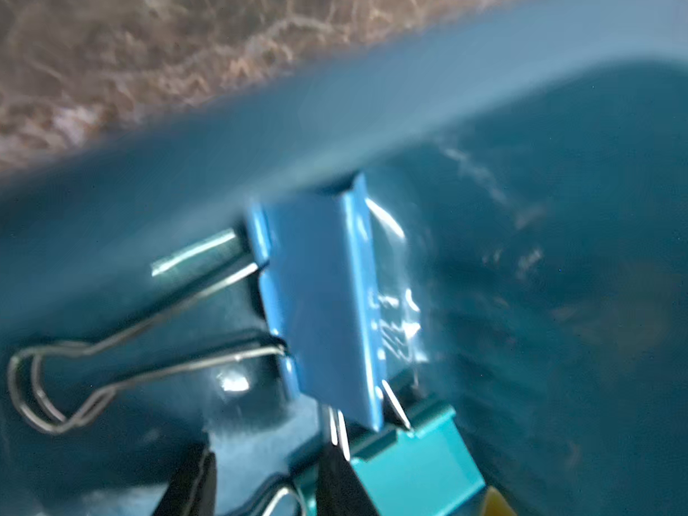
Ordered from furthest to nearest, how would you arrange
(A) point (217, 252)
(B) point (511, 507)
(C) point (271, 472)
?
(B) point (511, 507)
(C) point (271, 472)
(A) point (217, 252)

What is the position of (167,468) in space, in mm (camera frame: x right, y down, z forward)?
(-43, 48, 86)

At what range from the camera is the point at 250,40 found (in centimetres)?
7.6

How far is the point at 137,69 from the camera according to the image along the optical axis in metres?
0.065

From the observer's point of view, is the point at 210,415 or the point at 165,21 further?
the point at 210,415

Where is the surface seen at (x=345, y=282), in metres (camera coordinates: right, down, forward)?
(-0.001, 0.004, 0.074)

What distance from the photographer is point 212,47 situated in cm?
7.2

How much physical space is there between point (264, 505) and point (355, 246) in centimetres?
7.8

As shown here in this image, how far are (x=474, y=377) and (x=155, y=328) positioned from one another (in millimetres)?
87

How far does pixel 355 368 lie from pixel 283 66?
6.3 cm

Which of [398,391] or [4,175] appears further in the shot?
[398,391]

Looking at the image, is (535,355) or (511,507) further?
(511,507)

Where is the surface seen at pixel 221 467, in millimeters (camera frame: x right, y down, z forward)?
(-32, 51, 94)

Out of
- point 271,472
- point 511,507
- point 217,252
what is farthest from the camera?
point 511,507

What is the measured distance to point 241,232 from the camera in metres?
0.082

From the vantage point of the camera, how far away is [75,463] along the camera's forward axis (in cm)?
7.3

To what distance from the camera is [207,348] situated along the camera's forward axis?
84 millimetres

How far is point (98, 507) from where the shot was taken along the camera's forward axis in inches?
3.07

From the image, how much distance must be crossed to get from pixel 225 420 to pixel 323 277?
0.046m

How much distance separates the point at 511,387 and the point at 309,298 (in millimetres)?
60

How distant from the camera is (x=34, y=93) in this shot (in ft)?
0.186

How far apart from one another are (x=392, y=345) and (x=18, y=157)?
3.92 inches

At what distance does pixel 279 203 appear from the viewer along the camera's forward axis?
0.075 meters
